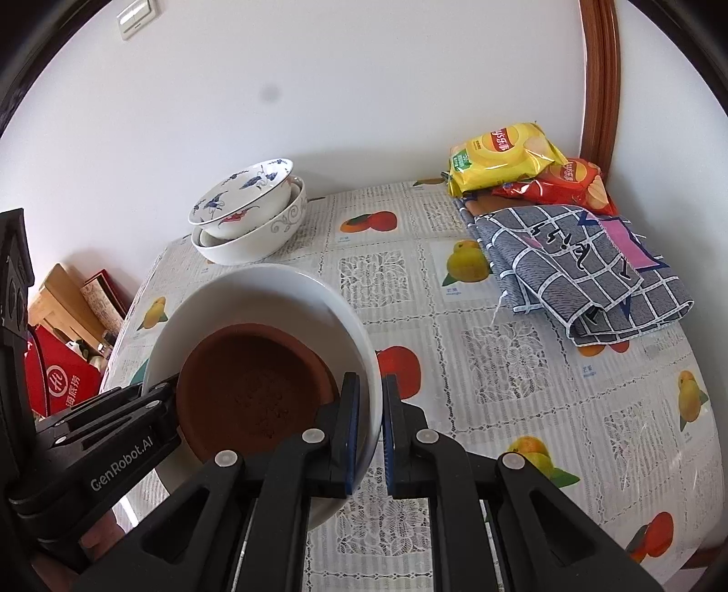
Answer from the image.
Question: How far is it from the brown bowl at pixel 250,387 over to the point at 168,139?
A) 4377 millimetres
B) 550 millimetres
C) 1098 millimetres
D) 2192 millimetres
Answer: B

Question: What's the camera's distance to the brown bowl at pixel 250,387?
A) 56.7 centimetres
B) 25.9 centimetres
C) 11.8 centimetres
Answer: C

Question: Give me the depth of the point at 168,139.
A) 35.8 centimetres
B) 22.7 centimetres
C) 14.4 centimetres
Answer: A

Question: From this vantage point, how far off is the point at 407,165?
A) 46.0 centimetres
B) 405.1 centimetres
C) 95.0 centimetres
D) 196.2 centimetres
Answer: A

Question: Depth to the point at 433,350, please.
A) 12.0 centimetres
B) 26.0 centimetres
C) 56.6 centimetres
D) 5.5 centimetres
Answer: B

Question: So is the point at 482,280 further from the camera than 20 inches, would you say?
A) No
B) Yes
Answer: A

